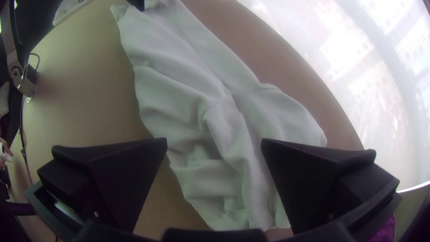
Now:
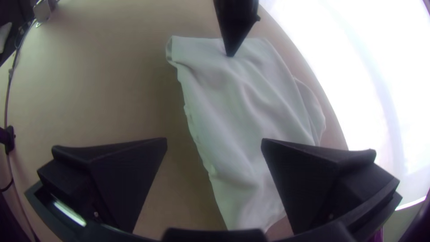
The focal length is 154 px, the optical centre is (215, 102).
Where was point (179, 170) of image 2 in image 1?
[179, 220]
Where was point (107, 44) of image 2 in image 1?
[89, 116]
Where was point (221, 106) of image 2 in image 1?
[195, 175]
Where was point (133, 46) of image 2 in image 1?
[110, 114]
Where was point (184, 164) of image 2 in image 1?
[181, 215]
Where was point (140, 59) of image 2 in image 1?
[119, 127]
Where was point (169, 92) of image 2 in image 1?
hidden
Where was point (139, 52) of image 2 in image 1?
[116, 119]
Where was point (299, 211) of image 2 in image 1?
on the gripper
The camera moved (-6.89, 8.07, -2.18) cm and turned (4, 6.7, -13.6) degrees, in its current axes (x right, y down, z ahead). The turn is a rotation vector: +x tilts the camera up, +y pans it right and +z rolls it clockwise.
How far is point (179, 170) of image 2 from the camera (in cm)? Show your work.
Match in image 1: (179, 220)
Lens distortion: too large to triangulate
Depth by eye ~ 17.3 cm
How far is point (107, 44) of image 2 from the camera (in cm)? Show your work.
Match in image 1: (89, 116)
Lens distortion: too large to triangulate
Depth by eye ~ 20.1 cm
